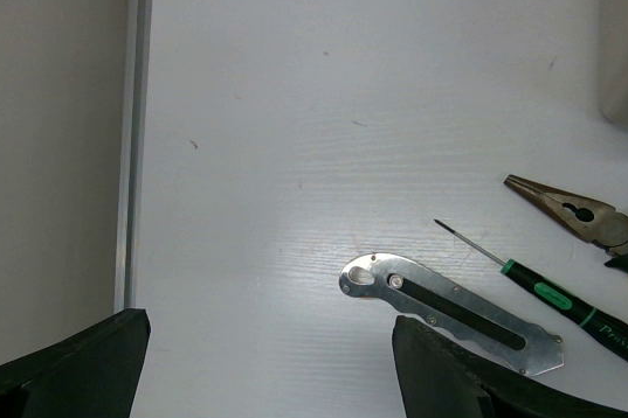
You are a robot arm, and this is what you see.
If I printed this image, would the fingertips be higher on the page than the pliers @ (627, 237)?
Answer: no
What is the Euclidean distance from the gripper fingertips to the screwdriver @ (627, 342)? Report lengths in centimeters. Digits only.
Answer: 20.2
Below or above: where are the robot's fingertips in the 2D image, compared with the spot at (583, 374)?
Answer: above
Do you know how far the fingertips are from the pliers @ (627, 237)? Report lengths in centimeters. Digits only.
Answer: 21.1
